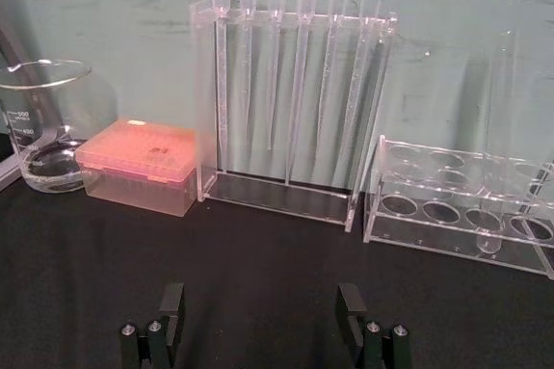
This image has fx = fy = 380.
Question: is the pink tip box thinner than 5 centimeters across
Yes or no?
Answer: no

